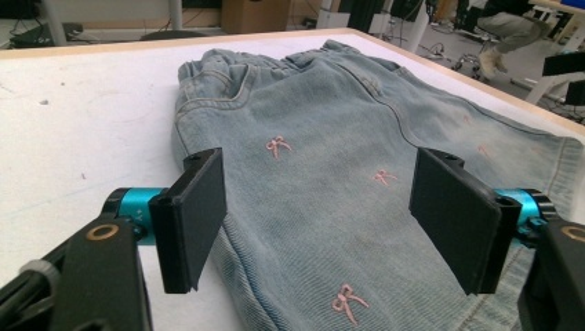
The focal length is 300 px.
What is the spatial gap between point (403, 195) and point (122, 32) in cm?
245.3

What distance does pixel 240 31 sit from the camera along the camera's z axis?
244.5cm

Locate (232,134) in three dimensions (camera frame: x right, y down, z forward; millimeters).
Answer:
(-43, -22, 215)

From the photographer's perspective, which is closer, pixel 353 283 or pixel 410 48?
pixel 353 283

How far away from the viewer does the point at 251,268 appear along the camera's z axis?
14.5 cm

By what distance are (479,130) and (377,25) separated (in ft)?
8.055

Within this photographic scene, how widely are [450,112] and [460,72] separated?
2.980 meters

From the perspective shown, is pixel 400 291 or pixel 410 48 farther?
pixel 410 48

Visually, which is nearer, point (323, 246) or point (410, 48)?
point (323, 246)

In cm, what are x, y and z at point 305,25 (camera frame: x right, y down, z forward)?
(13.2, -142.0, 303.4)

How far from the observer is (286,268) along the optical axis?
0.534ft

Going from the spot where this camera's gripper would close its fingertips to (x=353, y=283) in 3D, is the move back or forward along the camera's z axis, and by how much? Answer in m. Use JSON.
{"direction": "forward", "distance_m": 0.049}

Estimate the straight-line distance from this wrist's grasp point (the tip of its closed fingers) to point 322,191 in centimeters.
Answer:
9.5

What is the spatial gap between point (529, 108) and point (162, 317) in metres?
0.574

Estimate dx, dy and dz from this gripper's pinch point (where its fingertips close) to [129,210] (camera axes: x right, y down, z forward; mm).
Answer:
(-50, 4, -39)

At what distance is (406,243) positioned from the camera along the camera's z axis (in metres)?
0.192

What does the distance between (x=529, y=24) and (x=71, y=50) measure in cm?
306.6

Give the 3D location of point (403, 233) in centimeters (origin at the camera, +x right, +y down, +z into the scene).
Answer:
(7.3, 4.5, 19.7)

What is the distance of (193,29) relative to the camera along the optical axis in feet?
8.021

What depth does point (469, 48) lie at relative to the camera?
10.691 ft

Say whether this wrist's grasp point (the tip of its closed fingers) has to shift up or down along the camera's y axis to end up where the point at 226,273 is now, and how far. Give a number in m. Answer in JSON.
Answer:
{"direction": "down", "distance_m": 0.046}

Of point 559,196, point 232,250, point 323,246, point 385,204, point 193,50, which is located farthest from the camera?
point 193,50

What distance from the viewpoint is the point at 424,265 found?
0.181m

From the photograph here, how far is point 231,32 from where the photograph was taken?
252.6cm

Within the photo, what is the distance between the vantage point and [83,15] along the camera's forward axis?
1441 mm

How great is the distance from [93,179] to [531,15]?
3.277m

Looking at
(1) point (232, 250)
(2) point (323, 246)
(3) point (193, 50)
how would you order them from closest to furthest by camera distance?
(1) point (232, 250)
(2) point (323, 246)
(3) point (193, 50)
